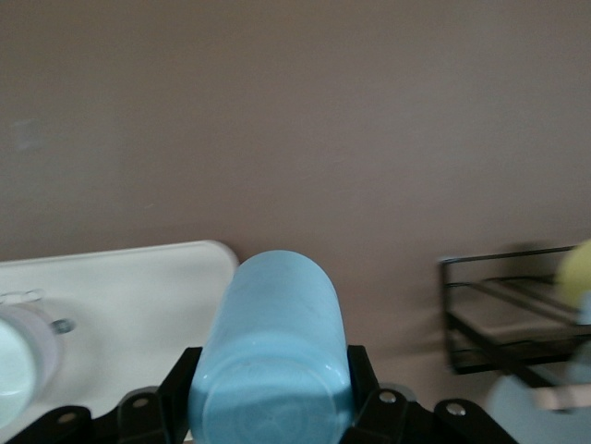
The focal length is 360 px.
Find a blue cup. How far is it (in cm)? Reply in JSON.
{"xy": [272, 357], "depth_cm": 12.5}
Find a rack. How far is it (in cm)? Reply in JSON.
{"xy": [508, 315], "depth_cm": 40.3}
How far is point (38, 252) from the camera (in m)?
0.382
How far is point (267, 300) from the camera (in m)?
0.157
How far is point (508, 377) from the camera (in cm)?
31.2
